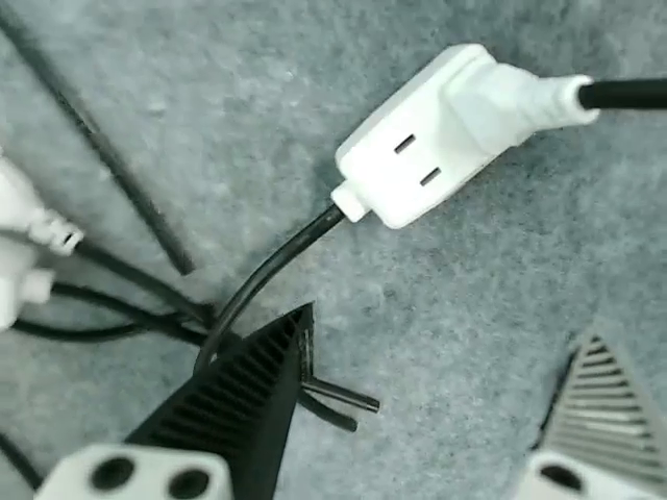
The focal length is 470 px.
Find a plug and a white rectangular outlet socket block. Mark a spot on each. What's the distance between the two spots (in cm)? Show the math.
Plug: pixel (471, 106), depth ≈ 11.7 cm
White rectangular outlet socket block: pixel (413, 153), depth ≈ 12.7 cm
Offset in the image plane ≈ 1.6 cm
Depth offset = 12.7 − 11.7 = 1.0 cm
Straight-line distance = √(offset in the image plane² + depth offset²) = √(1.6² + 1.0²) = 1.9 cm
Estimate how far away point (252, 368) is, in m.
0.105
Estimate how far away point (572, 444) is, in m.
0.079
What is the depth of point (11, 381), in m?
0.187
